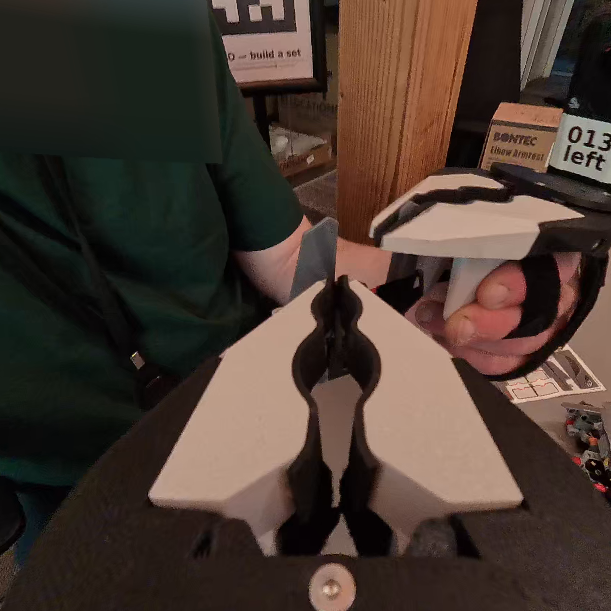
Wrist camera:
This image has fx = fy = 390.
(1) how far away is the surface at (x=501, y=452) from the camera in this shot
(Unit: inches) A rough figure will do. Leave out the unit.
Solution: 3
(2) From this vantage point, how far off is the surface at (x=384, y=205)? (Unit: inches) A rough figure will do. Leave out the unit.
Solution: 32
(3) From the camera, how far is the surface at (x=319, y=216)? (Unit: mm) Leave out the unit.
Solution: 2162
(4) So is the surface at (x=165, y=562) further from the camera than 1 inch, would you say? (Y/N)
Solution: Y
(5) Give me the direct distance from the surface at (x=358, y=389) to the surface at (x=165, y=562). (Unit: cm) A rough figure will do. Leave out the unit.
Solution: 37
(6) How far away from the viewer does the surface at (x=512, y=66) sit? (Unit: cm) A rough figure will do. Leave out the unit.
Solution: 120
